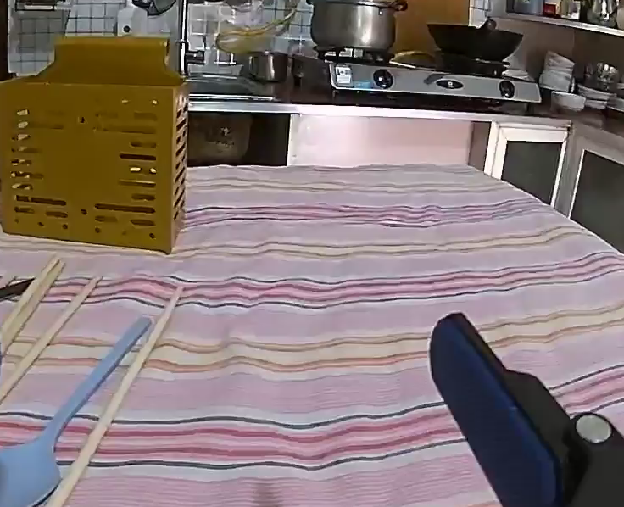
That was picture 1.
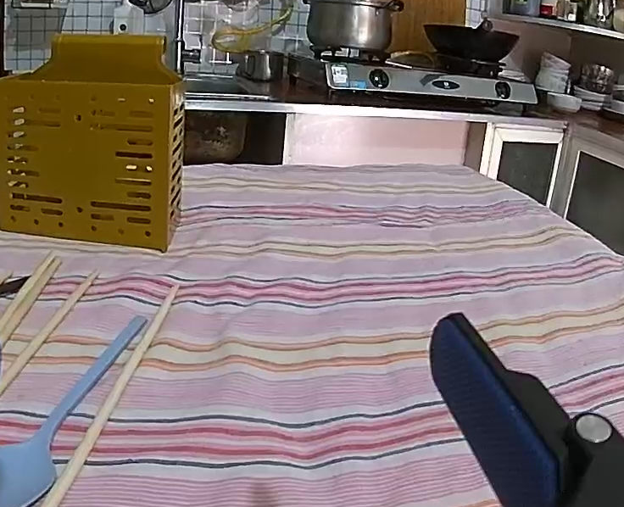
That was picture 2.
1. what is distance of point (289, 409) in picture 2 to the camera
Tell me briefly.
That's 25.3 centimetres.
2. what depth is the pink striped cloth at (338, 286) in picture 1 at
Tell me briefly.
Around 37.3 centimetres.
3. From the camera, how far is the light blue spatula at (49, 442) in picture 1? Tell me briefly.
Its depth is about 20.0 centimetres.
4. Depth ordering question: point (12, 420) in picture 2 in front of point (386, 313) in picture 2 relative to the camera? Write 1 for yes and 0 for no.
1
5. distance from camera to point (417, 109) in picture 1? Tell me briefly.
The depth is 126.4 centimetres.
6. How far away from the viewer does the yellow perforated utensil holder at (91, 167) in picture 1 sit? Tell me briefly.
The depth is 37.5 centimetres.
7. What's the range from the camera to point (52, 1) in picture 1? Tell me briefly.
Roughly 123.2 centimetres.
